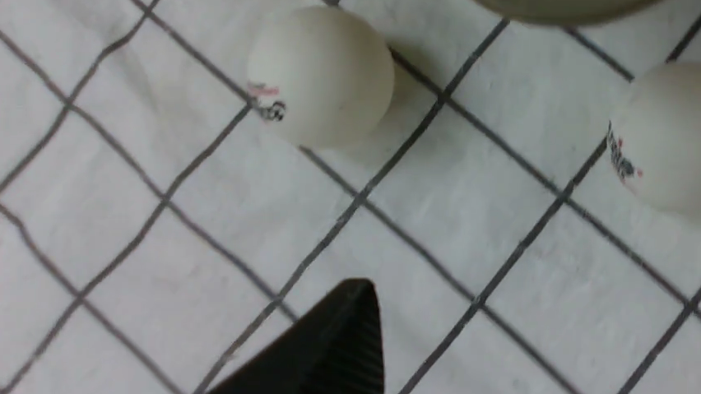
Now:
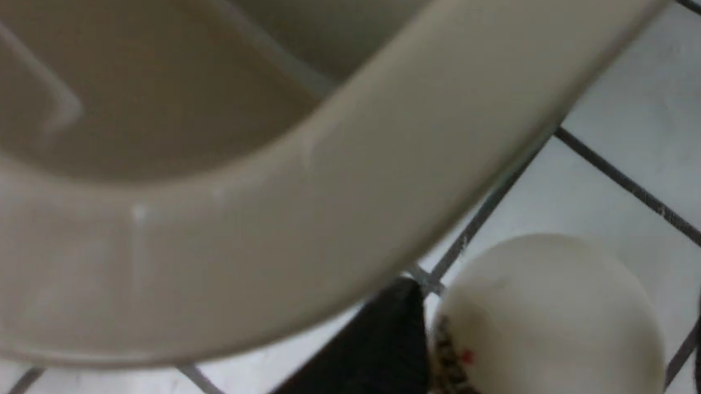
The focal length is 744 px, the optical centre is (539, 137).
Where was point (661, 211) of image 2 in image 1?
out of view
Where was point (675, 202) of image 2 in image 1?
out of view
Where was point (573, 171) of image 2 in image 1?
out of view
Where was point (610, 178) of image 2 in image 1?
out of view
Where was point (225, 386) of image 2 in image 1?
[521, 150]
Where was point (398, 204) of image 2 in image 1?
out of view
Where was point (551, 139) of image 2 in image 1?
out of view
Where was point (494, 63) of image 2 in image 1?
out of view
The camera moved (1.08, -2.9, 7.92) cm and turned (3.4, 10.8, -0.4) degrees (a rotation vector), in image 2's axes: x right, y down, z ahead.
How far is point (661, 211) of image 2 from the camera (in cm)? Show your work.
In image 1: out of view, so can't triangulate
Estimated depth ≈ 15.1 cm
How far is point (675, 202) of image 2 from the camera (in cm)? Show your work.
In image 1: out of view, so can't triangulate
Estimated depth ≈ 15.1 cm
